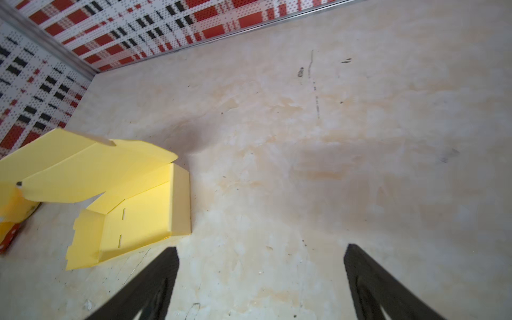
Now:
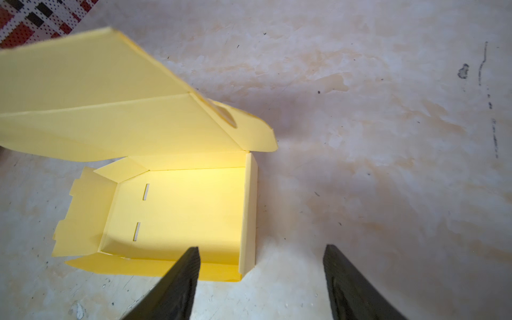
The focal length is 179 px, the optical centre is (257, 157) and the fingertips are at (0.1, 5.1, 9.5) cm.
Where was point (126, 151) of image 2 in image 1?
[99, 188]
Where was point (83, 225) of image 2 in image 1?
[85, 246]
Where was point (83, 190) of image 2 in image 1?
[82, 224]
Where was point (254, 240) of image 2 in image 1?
[188, 218]
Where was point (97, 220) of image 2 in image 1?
[94, 242]
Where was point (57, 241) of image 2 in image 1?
[69, 260]
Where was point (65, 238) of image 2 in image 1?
[73, 257]
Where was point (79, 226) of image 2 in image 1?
[81, 247]
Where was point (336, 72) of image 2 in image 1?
[231, 96]
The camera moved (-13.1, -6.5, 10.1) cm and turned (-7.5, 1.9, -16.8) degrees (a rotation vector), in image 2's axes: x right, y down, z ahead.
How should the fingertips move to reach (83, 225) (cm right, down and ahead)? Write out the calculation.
Same point in image 1: (85, 246)
Lens distortion: small, but non-square pixels can throw off triangulation
Depth: about 21.2 cm
Right of the camera: about -20.7 cm
Down from the camera: about 7.5 cm
From the fingertips = (right, down, depth) - fingertips = (-20.7, 7.5, 21.2) - (0.1, 5.1, 9.5) = (-20.8, 2.4, 11.7) cm
Between the fingers? no
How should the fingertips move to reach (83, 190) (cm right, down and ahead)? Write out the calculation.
Same point in image 1: (82, 224)
Lens distortion: small, but non-square pixels can throw off triangulation
Depth: about 21.6 cm
Right of the camera: about -21.1 cm
Down from the camera: about 3.8 cm
From the fingertips = (right, down, depth) - fingertips = (-21.1, 3.8, 21.6) - (0.1, 5.1, 9.5) = (-21.2, -1.3, 12.1) cm
Between the fingers? no
